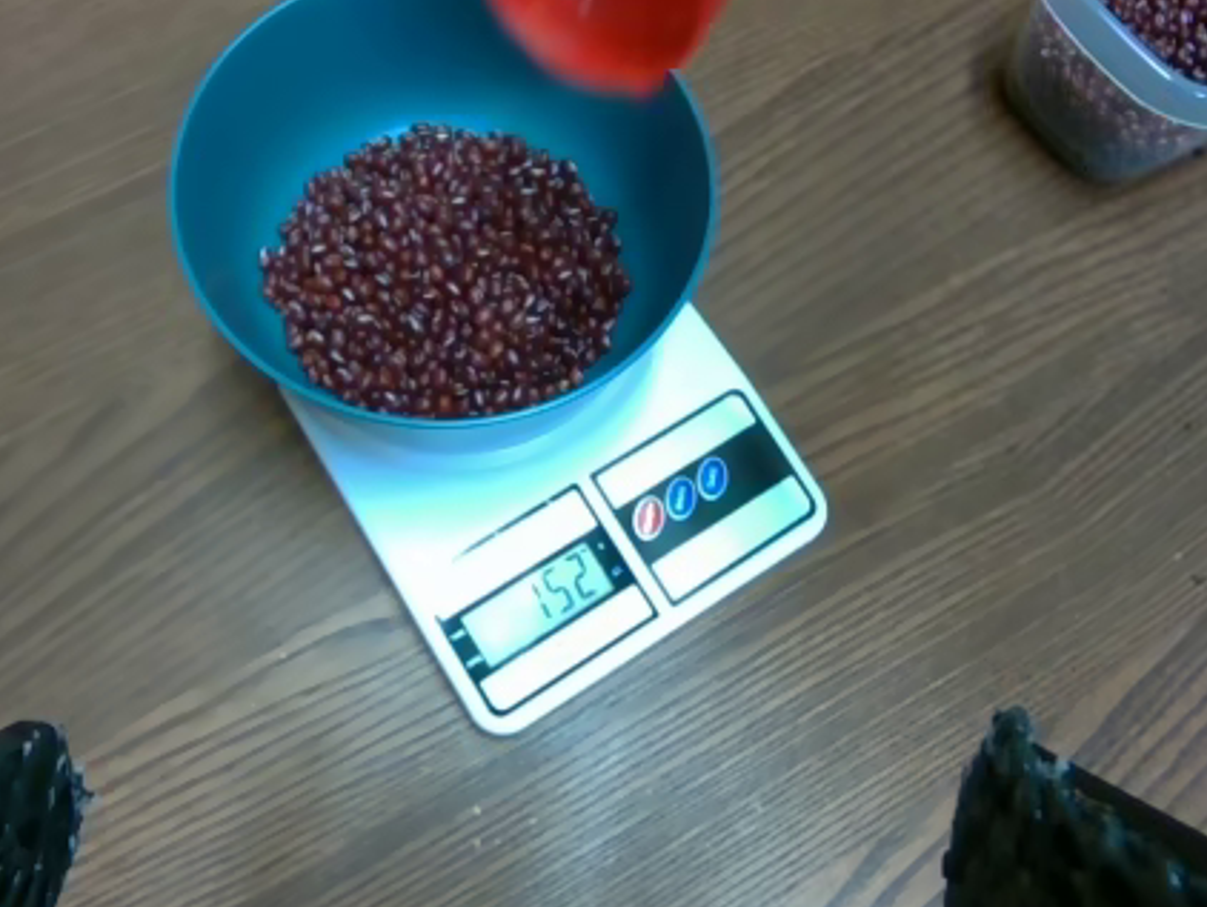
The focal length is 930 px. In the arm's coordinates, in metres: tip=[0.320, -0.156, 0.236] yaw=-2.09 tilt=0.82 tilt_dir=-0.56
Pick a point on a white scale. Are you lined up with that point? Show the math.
White scale: at (562, 545)
Where the gripper would land if it went straight down: (495, 794)
Gap right in the picture ~ 0.022 m
Gap up in the picture ~ 0.084 m
Picture right, in the arm's axes = (cos(yaw), sin(yaw)) = (cos(-2.09), sin(-2.09)) = (-0.496, -0.868)
Picture up, in the arm's axes = (-sin(yaw), cos(yaw)) = (0.868, -0.496)
Move = gap right * picture right + gap up * picture up = 0.022 * (-0.496, -0.868) + 0.084 * (0.868, -0.496) = (0.062, -0.061) m
New position = tip + move = (0.320, -0.156) + (0.062, -0.061) = (0.382, -0.217) m
Length of the move = sqrt(0.062**2 + (-0.061)**2) = 0.087 m
Lined up (within 0.02 m)? 0.087 >= 0.02, so no
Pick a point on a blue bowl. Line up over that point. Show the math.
Blue bowl: at (384, 55)
Where the gripper would land if it went straight down: (495, 794)
Gap right in the picture ~ -0.047 m
Gap up in the picture ~ 0.247 m
Picture right, in the arm's axes = (cos(yaw), sin(yaw)) = (cos(-2.09), sin(-2.09)) = (-0.496, -0.868)
Picture up, in the arm's axes = (-sin(yaw), cos(yaw)) = (0.868, -0.496)
Move = gap right * picture right + gap up * picture up = -0.047 * (-0.496, -0.868) + 0.247 * (0.868, -0.496) = (0.238, -0.082) m
New position = tip + move = (0.320, -0.156) + (0.238, -0.082) = (0.558, -0.238) m
Length of the move = sqrt(0.238**2 + (-0.082)**2) = 0.252 m
Lined up already (within 0.02 m)? 0.252 >= 0.02, so no
